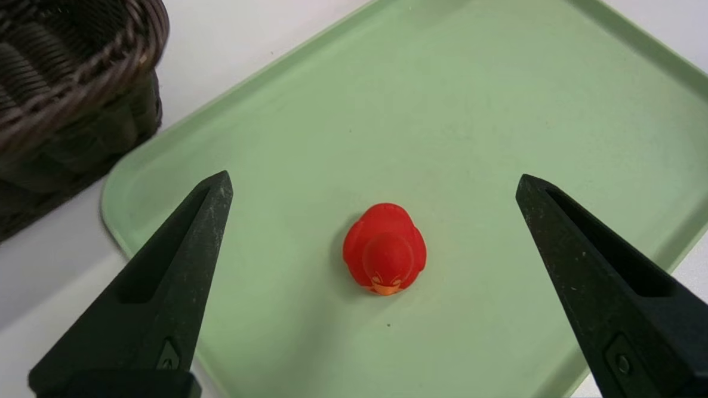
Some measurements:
The range from the camera to the surface at (105, 179) is 23.0 centimetres.
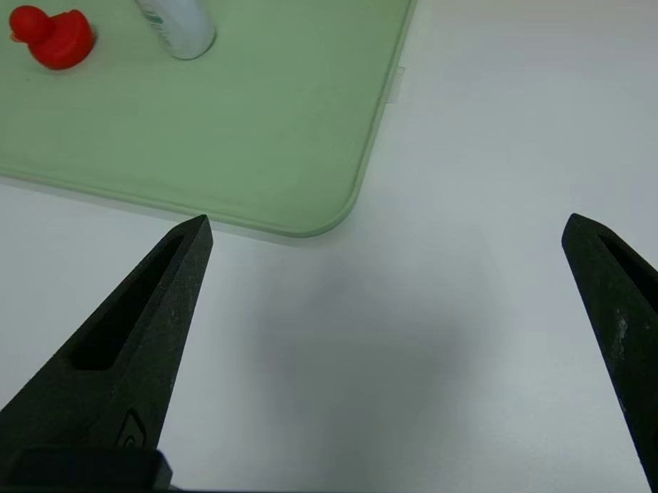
The range from the camera to the surface at (603, 236) is 10.3 centimetres.
